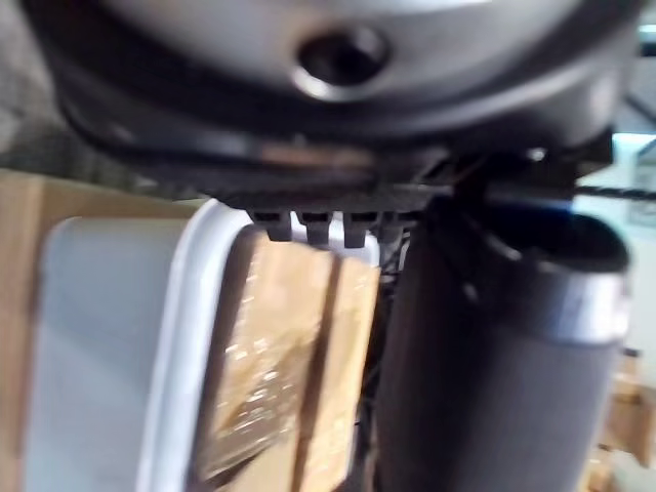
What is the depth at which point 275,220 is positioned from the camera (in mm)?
111

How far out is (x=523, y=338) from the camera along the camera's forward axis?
0.150 ft

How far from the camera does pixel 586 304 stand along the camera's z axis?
4.3cm

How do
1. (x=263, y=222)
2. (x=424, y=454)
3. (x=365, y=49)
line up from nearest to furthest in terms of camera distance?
(x=365, y=49), (x=424, y=454), (x=263, y=222)

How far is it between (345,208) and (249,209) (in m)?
0.030

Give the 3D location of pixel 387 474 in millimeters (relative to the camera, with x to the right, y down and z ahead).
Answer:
(11, 49, 71)

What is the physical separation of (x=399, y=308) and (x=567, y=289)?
1.28 inches

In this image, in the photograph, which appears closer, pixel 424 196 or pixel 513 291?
pixel 513 291

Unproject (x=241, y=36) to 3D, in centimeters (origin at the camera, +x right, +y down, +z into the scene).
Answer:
(-1.3, -2.9, 3.9)

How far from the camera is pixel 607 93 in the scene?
0.042 m

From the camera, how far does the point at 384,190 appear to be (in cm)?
6.4

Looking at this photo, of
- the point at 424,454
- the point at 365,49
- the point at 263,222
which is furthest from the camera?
the point at 263,222

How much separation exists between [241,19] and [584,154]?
56 millimetres

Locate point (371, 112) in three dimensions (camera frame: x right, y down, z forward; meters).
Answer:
(0.005, -0.023, 0.046)

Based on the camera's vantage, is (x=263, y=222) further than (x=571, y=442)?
Yes

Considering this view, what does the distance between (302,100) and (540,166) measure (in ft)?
0.133

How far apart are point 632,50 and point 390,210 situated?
0.190 feet

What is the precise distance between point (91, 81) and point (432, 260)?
0.198 ft

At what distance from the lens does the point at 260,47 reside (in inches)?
1.60

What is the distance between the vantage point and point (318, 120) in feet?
0.156

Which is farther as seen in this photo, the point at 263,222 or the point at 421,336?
the point at 263,222

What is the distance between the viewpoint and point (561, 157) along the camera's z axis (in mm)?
51

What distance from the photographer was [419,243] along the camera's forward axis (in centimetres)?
6.1
